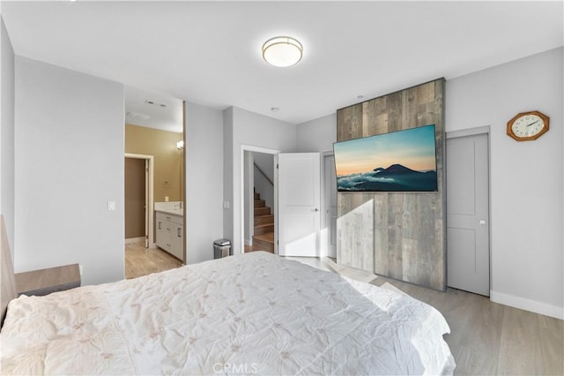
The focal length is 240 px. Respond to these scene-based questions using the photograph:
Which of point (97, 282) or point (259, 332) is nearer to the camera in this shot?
point (259, 332)

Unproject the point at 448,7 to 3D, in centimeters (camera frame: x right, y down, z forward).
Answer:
(124, -133, 181)

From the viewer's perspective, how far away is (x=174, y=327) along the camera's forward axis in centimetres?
118

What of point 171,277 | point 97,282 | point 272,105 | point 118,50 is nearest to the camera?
point 171,277

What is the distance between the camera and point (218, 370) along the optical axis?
0.90 metres

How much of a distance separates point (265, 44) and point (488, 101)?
2.54 metres

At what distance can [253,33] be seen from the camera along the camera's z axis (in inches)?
82.0

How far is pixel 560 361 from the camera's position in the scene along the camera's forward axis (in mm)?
1782

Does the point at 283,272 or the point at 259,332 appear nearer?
the point at 259,332

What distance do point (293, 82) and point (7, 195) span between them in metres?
2.98

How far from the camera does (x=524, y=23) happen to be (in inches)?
78.9

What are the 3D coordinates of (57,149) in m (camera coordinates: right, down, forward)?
(-2.39, -0.41, 2.60)

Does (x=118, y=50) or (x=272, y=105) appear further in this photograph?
(x=272, y=105)

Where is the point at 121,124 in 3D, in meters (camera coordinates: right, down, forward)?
(-1.97, -0.77, 3.00)

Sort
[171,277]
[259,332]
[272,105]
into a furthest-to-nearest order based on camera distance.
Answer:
[272,105]
[171,277]
[259,332]

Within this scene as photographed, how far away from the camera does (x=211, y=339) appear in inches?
42.8

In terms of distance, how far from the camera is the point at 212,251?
393 cm

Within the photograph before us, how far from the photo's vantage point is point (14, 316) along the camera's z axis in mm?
1235

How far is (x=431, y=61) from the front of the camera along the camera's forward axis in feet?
8.43

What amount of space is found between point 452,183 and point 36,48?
4.69m

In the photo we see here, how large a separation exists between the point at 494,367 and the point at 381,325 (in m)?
1.29

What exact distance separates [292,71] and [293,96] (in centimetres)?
74

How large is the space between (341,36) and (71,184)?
3.15 metres
